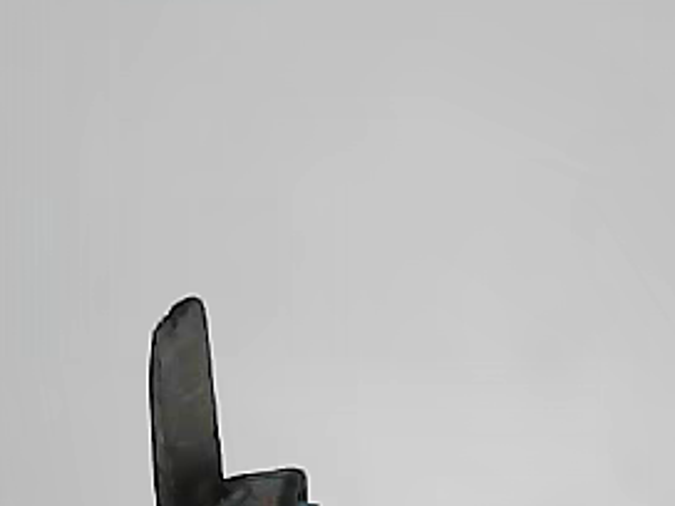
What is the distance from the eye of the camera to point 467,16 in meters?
0.323

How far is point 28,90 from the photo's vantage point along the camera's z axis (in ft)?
1.071

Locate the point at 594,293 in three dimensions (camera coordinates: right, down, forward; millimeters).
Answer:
(45, 7, 298)

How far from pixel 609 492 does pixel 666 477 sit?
0.010 meters

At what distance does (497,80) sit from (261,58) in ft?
0.147

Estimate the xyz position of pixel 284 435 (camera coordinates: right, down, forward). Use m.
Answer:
(-0.009, 0.031, 0.294)

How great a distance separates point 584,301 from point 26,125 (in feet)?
0.364

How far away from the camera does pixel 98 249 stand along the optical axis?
31.1cm

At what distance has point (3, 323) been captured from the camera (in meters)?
0.307

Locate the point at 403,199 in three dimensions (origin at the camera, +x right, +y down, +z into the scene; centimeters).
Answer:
(1.2, -1.0, 30.9)

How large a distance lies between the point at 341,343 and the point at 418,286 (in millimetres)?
17

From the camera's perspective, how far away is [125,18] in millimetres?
331

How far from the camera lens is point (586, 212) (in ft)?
0.999

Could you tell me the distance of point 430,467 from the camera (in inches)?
11.37

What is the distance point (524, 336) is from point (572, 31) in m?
0.062

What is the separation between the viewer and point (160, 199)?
1.031 ft

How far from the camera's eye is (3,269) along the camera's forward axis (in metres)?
0.311

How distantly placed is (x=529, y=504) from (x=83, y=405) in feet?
0.263
